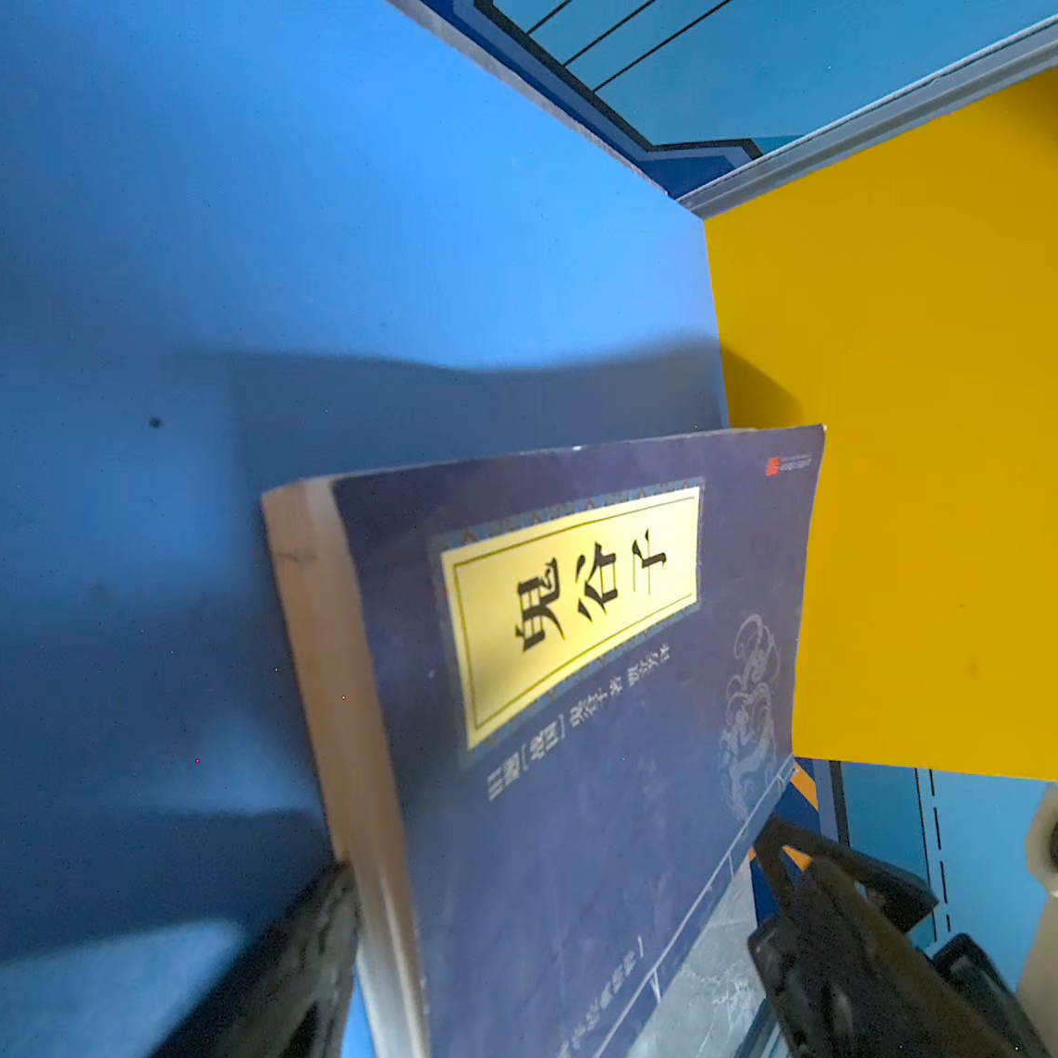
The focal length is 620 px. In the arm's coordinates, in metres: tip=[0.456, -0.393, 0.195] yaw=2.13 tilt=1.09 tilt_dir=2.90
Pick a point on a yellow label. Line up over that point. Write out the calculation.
Yellow label: at (560, 587)
Going straight down, the gripper lands at: (502, 887)
Error right in the image ≈ 0.006 m
Error up in the image ≈ 0.047 m
Image right, in the arm's axes = (cos(yaw), sin(yaw)) = (cos(2.13), sin(2.13)) = (-0.531, 0.848)
Image up, in the arm's axes = (-sin(yaw), cos(yaw)) = (-0.848, -0.531)
Move = error right · image right + error up · image up = 0.006 · (-0.531, 0.848) + 0.047 · (-0.848, -0.531) = (-0.043, -0.020) m
New position = tip + move = (0.456, -0.393) + (-0.043, -0.020) = (0.413, -0.413) m
Distance to move = √((-0.043)² + (-0.020)²) = 0.047 m
Lined up before the move (within 0.02 m)? 0.047 ≥ 0.02, so no
